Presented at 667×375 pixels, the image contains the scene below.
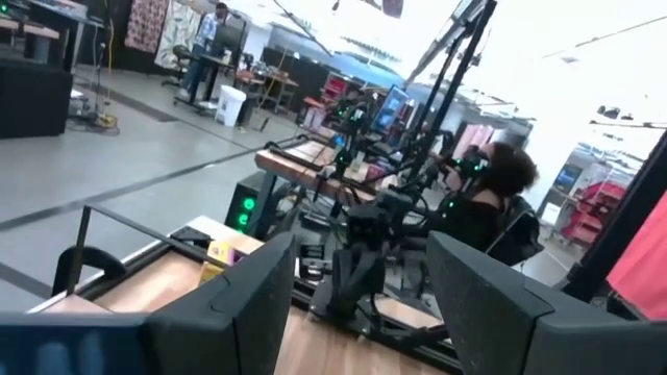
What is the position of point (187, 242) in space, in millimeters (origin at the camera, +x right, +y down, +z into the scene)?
(-309, 108, 698)

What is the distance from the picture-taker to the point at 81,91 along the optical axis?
12.555 ft

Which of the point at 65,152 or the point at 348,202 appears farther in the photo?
the point at 65,152

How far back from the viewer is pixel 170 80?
639.3 cm

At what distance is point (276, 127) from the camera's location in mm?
5738

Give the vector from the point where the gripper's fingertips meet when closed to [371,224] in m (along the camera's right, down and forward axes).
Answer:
(0.042, 0.031, 0.386)

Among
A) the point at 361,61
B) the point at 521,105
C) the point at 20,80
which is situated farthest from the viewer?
the point at 361,61

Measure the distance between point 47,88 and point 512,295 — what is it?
366.7 centimetres

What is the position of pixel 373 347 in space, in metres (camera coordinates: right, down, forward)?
(0.072, 0.301, 0.642)

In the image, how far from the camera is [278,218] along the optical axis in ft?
8.020

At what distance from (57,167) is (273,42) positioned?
12.258 feet

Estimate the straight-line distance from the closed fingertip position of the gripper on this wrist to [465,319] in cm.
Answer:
3.7

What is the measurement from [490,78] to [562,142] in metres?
1.292

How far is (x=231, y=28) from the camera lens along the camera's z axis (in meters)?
5.151

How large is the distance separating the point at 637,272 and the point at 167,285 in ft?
12.042

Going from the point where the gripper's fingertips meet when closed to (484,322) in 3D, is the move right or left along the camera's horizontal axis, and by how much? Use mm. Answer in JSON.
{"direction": "right", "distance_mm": 23}

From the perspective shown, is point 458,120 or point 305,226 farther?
point 458,120

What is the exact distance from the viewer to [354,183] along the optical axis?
1.805 metres

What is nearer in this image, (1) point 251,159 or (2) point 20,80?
(2) point 20,80

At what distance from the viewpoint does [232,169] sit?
388.7cm

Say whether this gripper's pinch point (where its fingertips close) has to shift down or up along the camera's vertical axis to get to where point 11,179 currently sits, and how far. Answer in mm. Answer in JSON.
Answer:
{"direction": "up", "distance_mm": 85}

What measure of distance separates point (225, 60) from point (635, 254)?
5.547 meters

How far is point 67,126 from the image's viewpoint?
10.614 feet

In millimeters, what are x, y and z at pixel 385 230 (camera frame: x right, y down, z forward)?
(73, 60, 500)

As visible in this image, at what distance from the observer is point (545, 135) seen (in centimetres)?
455.3

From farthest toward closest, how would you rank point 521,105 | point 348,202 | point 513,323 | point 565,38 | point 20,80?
1. point 521,105
2. point 565,38
3. point 20,80
4. point 348,202
5. point 513,323

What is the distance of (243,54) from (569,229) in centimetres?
546.7
